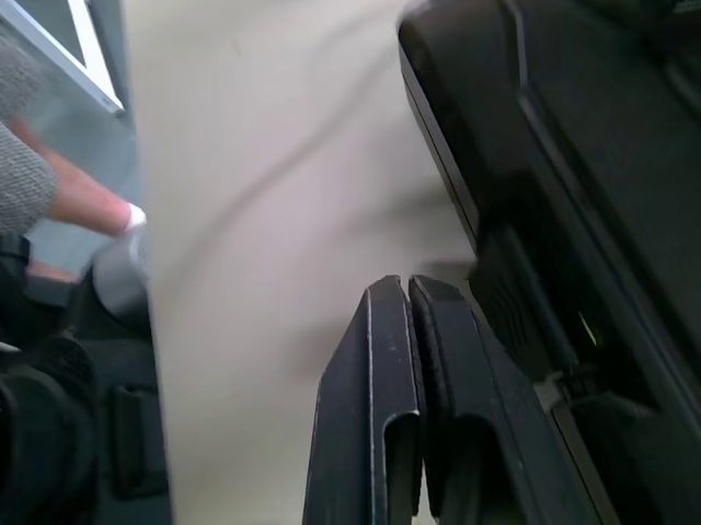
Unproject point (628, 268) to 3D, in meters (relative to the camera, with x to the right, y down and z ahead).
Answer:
(0.053, 0.001, 0.079)

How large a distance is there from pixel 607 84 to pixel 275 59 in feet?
0.452

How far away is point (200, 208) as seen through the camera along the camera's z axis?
166 mm

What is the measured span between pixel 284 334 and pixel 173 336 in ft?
0.134

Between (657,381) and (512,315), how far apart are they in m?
0.027

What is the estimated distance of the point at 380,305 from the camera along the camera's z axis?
7.8 centimetres

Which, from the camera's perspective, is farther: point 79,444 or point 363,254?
point 79,444

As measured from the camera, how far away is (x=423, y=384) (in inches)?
2.55

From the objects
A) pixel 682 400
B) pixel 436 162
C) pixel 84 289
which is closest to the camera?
pixel 682 400

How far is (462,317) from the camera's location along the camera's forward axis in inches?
2.92

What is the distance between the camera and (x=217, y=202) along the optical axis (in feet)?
0.543

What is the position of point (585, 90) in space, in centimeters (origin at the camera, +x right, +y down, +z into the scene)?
(5.4, -3.9, 9.6)

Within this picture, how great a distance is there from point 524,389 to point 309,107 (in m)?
0.142

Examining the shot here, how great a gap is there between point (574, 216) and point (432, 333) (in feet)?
0.135

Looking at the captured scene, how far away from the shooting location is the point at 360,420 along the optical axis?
5.9cm

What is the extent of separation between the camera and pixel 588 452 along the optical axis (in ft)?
0.240

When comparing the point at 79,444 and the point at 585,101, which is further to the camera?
the point at 79,444

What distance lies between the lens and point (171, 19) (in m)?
0.217

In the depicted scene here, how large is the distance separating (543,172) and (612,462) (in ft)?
0.185

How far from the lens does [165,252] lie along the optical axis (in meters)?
0.162

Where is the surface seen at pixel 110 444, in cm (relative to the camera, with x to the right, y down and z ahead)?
(-11.9, 9.2, 21.6)

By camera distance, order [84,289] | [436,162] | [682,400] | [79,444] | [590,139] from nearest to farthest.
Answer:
[682,400] → [590,139] → [436,162] → [79,444] → [84,289]

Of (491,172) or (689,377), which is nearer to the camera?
(689,377)
